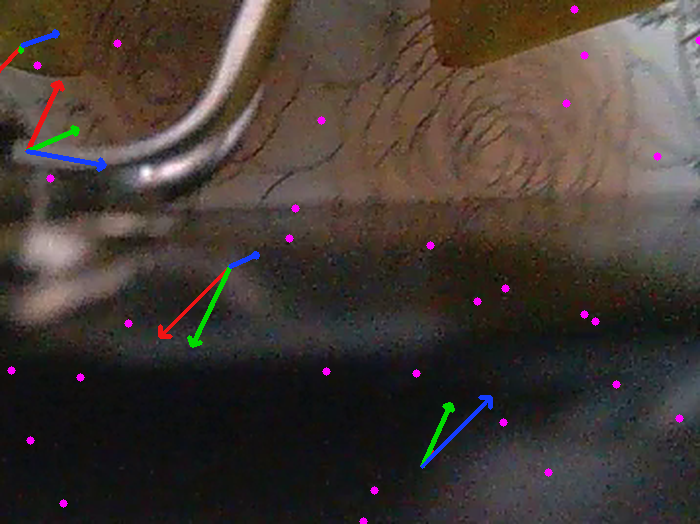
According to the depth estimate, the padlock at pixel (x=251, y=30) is 99 millimetres from the camera.
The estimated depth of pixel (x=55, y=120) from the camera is 97 millimetres.
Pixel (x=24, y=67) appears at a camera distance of 85 millimetres.
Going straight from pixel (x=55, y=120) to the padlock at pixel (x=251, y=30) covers 28 millimetres.
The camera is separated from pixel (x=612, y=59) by 107 millimetres.
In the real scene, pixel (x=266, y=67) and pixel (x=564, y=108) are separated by 40 millimetres, point to point.
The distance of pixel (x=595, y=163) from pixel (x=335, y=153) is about 36 millimetres.
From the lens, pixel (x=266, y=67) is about 100 millimetres away.
